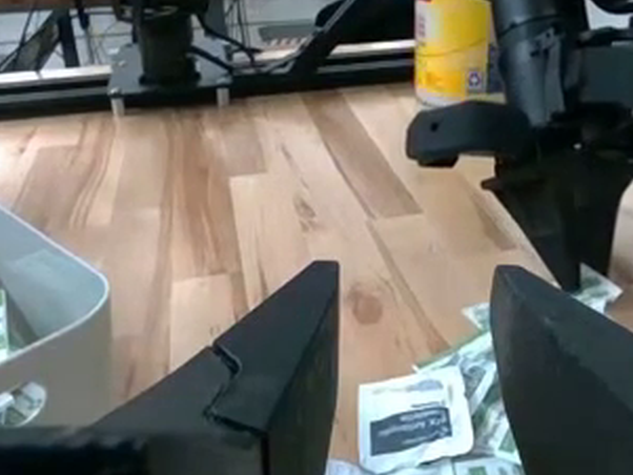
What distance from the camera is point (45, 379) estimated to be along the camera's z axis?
253 mm

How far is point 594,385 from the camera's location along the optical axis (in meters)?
0.07

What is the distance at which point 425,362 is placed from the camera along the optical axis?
33.3 centimetres

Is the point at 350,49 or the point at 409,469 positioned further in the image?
the point at 350,49

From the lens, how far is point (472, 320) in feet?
1.17

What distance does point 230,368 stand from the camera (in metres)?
0.07

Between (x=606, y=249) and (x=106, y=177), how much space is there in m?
0.38

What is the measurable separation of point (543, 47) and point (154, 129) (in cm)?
40.8

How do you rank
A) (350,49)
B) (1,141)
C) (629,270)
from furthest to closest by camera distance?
(350,49)
(1,141)
(629,270)

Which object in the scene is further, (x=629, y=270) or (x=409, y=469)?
(x=629, y=270)

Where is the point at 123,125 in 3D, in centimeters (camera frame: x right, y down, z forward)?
(-18.4, -10.9, 66.2)

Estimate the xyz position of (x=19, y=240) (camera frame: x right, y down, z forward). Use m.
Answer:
(-0.142, 0.001, 0.338)

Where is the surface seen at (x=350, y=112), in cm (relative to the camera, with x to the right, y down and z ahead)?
(3.3, -12.0, 64.7)

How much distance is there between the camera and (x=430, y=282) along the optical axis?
39.1 cm

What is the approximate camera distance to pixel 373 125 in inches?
24.21

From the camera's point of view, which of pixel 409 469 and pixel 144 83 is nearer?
pixel 409 469

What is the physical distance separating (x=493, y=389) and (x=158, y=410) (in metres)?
0.27

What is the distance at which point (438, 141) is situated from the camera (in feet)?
1.12

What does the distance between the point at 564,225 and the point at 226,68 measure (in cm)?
46.0

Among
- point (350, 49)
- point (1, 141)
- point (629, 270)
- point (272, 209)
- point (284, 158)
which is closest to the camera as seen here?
point (629, 270)

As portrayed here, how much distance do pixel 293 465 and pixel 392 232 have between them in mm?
383

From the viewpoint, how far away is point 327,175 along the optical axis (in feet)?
1.74

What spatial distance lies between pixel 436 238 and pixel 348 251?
57mm
